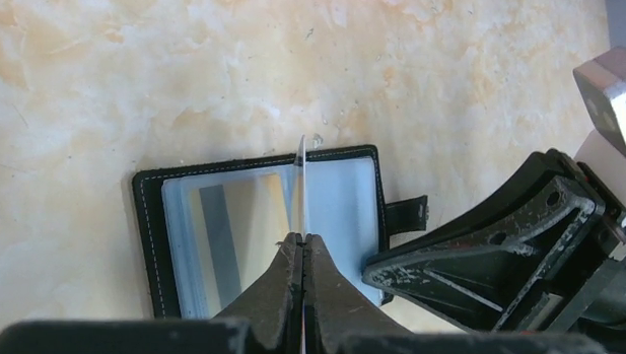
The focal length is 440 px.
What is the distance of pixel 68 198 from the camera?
0.17 meters

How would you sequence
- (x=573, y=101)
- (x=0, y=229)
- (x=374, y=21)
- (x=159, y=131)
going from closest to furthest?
(x=0, y=229) < (x=159, y=131) < (x=374, y=21) < (x=573, y=101)

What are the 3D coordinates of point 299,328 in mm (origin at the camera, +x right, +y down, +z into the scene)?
(-2, 28, 80)

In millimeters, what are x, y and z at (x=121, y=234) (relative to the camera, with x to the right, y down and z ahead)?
(-82, 25, 184)

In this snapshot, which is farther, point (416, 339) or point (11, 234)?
point (11, 234)

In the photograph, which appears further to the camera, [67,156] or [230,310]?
[67,156]

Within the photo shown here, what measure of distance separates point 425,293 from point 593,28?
0.53 m

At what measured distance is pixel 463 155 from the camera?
36.3 centimetres

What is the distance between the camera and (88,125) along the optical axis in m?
0.18

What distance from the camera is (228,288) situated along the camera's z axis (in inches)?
7.98

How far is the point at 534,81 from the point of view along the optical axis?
46.4 centimetres

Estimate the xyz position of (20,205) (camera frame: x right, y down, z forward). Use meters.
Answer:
(-0.110, 0.011, 0.162)

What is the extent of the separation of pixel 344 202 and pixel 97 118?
0.457 ft

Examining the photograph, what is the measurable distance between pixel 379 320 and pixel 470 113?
1.085 ft

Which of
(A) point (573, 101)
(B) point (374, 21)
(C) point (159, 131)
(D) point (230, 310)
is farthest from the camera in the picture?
(A) point (573, 101)

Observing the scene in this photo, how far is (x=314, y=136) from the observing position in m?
0.26

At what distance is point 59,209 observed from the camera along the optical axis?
170 millimetres

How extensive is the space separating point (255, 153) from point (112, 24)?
0.292 ft

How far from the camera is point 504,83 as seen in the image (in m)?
0.42

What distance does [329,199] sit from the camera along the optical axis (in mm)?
251

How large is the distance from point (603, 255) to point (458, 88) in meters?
0.20

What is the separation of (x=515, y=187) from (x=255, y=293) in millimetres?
191
